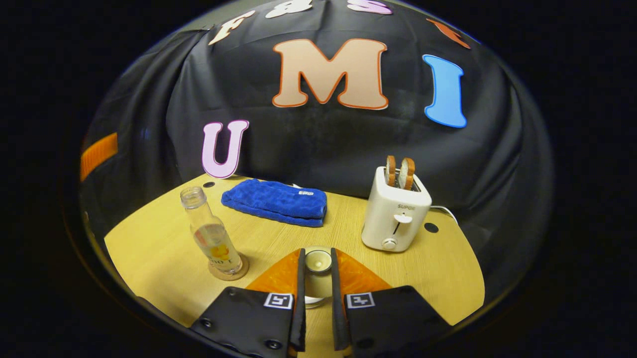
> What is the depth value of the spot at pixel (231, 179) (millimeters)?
About 657 mm from the camera.
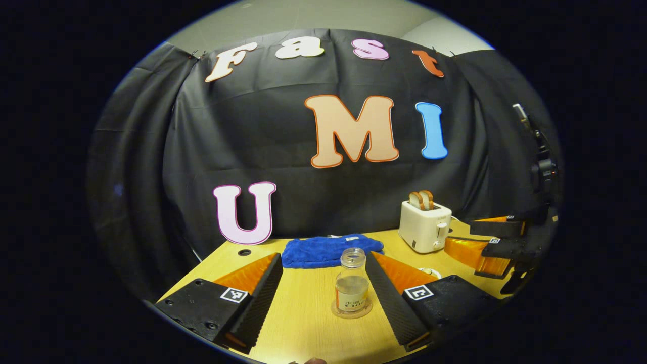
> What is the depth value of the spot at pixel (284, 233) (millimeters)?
About 627 mm from the camera.
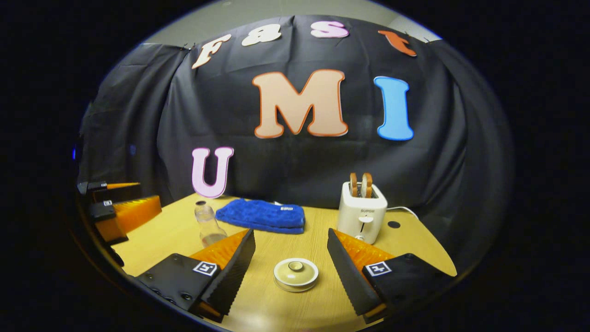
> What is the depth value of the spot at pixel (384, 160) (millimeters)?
About 523 mm from the camera.
